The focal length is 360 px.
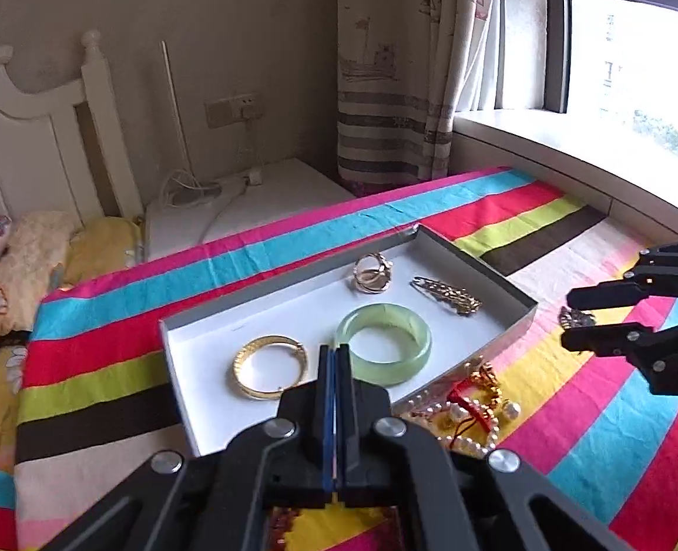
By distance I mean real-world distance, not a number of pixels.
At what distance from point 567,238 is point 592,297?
0.881 feet

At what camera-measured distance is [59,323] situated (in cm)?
32.9

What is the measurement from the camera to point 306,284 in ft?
1.171

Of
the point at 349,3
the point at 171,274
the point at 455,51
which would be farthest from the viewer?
the point at 349,3

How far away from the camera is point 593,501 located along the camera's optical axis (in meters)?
0.163

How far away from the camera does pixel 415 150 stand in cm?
89.0

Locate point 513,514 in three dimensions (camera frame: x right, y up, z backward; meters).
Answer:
(0.032, -0.044, -0.051)

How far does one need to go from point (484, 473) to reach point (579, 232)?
489 millimetres

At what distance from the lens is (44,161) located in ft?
2.435

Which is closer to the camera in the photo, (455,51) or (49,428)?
(49,428)

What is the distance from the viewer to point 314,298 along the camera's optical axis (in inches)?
13.85

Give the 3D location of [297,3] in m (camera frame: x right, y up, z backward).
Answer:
(-0.126, 0.839, -0.885)

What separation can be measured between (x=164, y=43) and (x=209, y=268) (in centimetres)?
75.6

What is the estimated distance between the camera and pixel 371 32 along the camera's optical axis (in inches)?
29.53

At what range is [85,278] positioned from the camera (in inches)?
27.40

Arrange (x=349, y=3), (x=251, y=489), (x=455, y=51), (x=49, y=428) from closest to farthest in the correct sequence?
(x=251, y=489), (x=49, y=428), (x=455, y=51), (x=349, y=3)

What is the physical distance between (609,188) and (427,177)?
41.5cm

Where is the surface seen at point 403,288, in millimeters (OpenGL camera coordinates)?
(64, -13, -358)

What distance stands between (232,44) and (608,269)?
3.527 feet

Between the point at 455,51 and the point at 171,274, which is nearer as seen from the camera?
the point at 171,274

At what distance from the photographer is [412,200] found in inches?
20.52

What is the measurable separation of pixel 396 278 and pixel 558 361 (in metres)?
0.183

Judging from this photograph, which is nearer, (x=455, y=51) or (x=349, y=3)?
(x=455, y=51)
